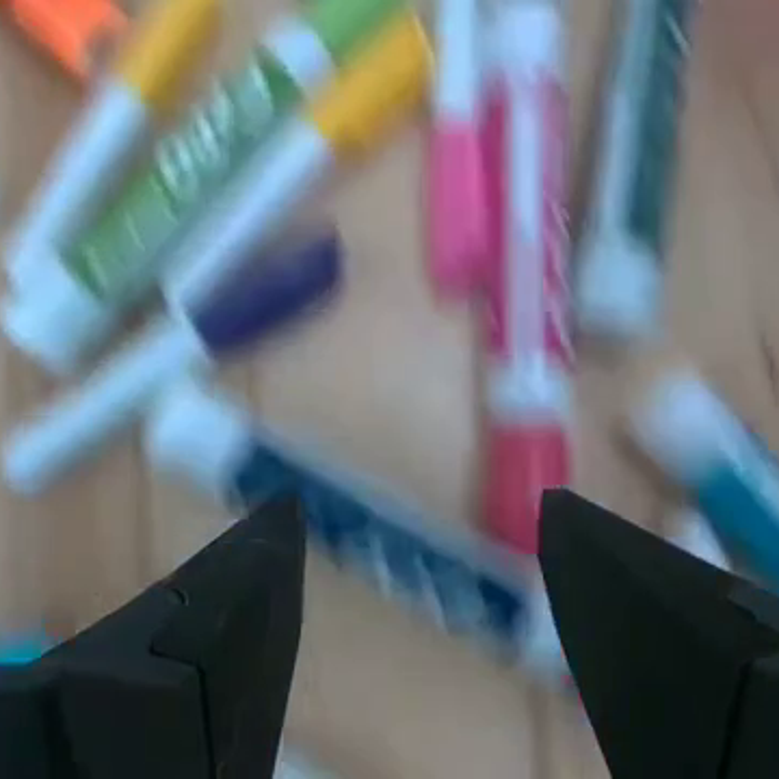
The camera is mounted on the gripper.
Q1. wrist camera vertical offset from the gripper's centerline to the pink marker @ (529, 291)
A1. Up: 2.5 centimeters

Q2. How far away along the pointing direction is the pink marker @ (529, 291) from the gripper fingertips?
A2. 4.6 centimeters

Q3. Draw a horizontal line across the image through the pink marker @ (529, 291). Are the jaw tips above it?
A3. No

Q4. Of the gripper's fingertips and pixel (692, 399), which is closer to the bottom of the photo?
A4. The gripper's fingertips

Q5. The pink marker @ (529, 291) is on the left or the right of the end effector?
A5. Right

